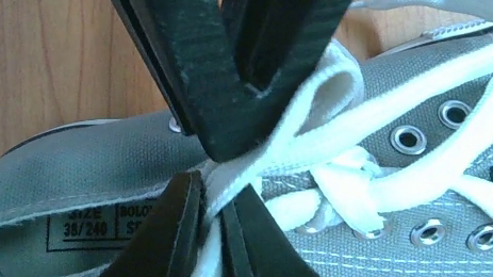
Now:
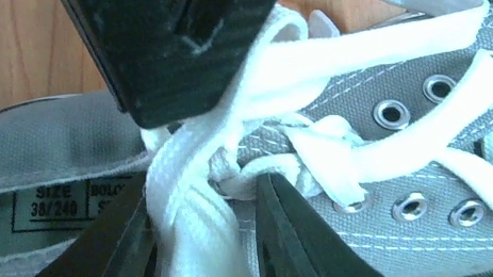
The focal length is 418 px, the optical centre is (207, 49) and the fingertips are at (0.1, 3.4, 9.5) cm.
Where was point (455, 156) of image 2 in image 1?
[471, 184]
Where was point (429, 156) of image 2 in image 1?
[446, 184]
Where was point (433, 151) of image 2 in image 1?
[450, 180]
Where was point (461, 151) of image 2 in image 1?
[477, 179]
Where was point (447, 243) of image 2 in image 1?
[465, 266]
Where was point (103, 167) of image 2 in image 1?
[133, 192]
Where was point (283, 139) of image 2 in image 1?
[305, 172]
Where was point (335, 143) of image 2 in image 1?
[355, 176]
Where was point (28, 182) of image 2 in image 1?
[63, 206]
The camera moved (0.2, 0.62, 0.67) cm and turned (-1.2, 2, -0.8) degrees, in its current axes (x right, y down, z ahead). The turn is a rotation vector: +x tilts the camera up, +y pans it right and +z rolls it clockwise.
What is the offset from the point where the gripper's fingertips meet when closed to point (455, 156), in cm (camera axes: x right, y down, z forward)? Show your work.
Same point in image 1: (471, 184)
Lens distortion: small
With the camera's turn undone = (471, 184) rotated by (1.2, -2, 0.8) degrees = (448, 175)
Parallax in y = 175 - 156 = 19 px
Pixels from centre = 175 - 49 = 126 px
Depth = (focal length · move down - pixels from centre · move ahead) / parallax = (418 · 0.62 - 126 · 0.67) / 19 = (259.16 - 84.42) / 19 = 174.74 / 19 = 9.2 cm
Right of the camera = (x - centre x) · depth / focal length = (455 - 207) · 9.2 / 418 = 5.5 cm
Down from the camera = (y - centre y) · depth / focal length = (156 - 49) · 9.2 / 418 = 2.4 cm
From the fingertips = (right, down, depth) - fingertips = (5.5, 2.4, 9.2) - (0.1, 3.4, 9.5) = (5.4, -1.0, -0.3) cm
If I closed now, would that point be between the fingertips? no
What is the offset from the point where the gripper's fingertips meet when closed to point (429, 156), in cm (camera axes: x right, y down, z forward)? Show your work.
Same point in image 1: (446, 184)
Lens distortion: small
With the camera's turn undone = (446, 184) rotated by (1.2, -2, 0.8) degrees = (424, 175)
Parallax in y = 175 - 156 = 19 px
Pixels from centre = 175 - 49 = 126 px
Depth = (focal length · move down - pixels from centre · move ahead) / parallax = (418 · 0.62 - 126 · 0.67) / 19 = (259.16 - 84.42) / 19 = 174.74 / 19 = 9.2 cm
Right of the camera = (x - centre x) · depth / focal length = (429 - 207) · 9.2 / 418 = 4.9 cm
Down from the camera = (y - centre y) · depth / focal length = (156 - 49) · 9.2 / 418 = 2.4 cm
From the fingertips = (right, down, depth) - fingertips = (4.9, 2.4, 9.2) - (0.1, 3.4, 9.5) = (4.8, -1.0, -0.3) cm
If I closed now, would that point be between the fingertips? maybe
